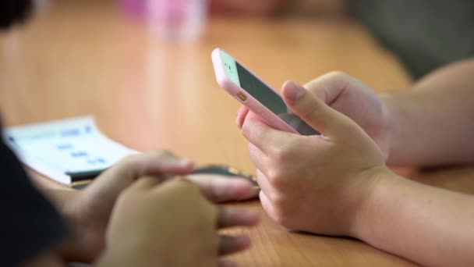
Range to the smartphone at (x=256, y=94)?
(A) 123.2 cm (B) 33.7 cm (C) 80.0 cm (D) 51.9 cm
(C)

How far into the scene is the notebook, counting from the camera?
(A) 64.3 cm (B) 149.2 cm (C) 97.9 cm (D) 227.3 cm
(C)

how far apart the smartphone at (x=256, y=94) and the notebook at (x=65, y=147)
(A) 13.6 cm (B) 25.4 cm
(B)

